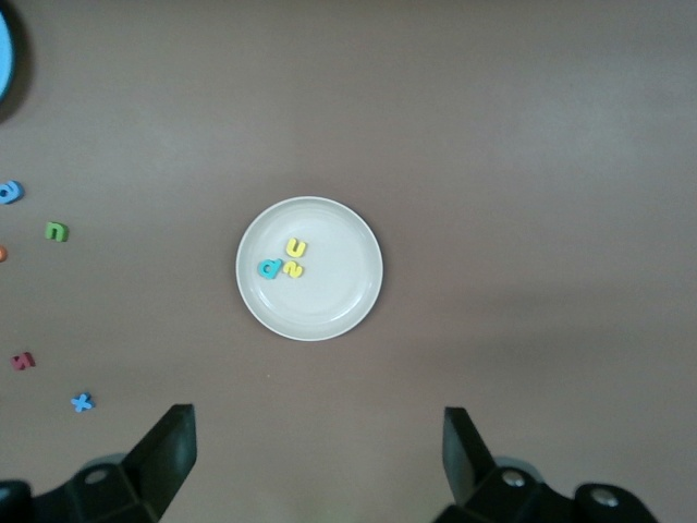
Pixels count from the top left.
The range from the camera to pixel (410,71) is 0.56 m.
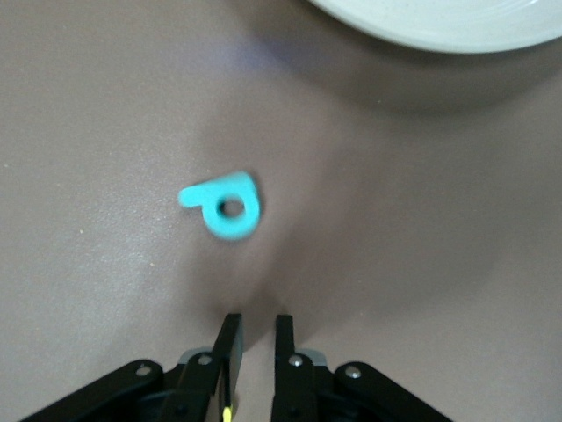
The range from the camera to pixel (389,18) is 0.12 m.
